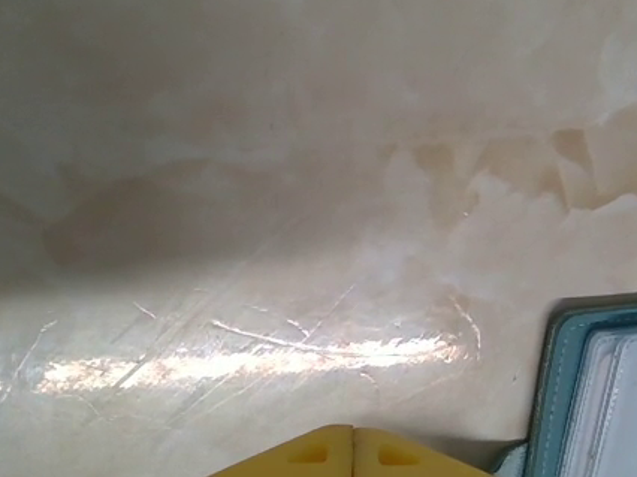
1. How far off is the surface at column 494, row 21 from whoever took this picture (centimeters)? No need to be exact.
about 12 centimeters
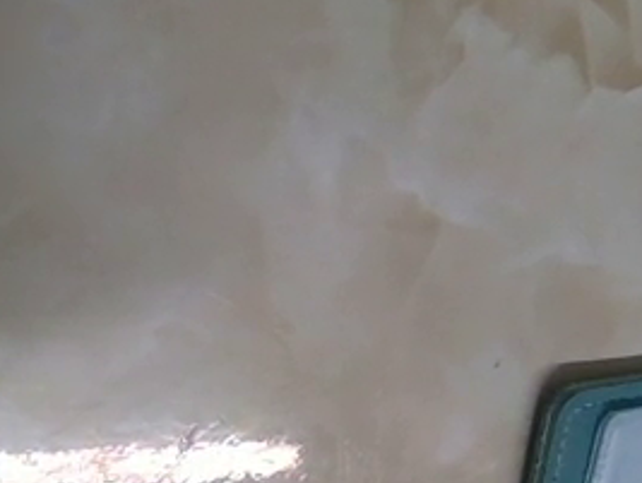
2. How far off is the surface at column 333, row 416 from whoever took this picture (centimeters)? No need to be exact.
about 15 centimeters
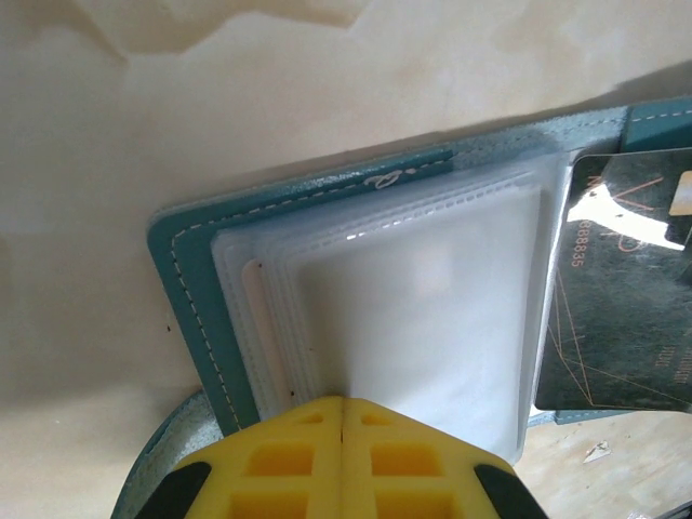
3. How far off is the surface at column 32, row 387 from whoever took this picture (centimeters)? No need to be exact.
about 8 centimeters
